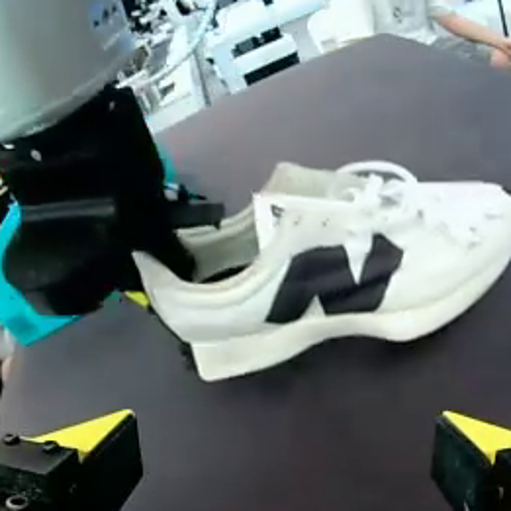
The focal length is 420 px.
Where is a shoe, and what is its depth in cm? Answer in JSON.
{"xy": [359, 251], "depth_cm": 26.4}
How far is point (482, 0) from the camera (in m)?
1.783
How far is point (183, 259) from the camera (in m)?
0.274
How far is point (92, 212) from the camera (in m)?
0.186
